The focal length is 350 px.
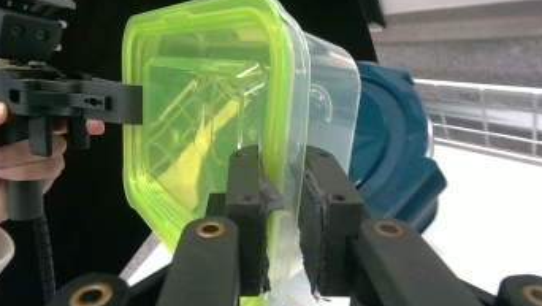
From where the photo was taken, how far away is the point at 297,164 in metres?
0.097

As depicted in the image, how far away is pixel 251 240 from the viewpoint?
0.075 m

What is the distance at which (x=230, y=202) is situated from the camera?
7.4cm

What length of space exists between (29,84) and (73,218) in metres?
1.141

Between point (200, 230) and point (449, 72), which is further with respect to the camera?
point (449, 72)

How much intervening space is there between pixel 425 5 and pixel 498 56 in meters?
0.484

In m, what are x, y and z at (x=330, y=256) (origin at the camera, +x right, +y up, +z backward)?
(0.013, -0.023, -0.077)

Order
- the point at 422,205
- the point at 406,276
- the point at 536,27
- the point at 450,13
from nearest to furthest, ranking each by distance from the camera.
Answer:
the point at 406,276 < the point at 422,205 < the point at 536,27 < the point at 450,13

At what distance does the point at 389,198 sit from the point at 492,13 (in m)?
1.812

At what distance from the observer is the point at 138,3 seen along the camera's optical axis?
1.103m

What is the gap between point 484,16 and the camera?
62.94 inches

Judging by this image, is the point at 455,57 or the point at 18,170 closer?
the point at 18,170

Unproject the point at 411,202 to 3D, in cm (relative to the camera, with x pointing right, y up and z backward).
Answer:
(6.4, -2.3, -16.3)

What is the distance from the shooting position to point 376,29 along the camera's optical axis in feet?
6.361

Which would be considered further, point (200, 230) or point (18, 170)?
point (18, 170)

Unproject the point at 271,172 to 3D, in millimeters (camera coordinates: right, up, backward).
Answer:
(0, -5, -97)

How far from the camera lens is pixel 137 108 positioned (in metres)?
0.217

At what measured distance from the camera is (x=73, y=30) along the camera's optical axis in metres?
1.001

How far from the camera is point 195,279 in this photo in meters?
0.055

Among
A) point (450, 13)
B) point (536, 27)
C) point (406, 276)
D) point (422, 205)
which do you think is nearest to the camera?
point (406, 276)

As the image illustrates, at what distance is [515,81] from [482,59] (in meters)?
0.181

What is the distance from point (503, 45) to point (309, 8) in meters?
0.798
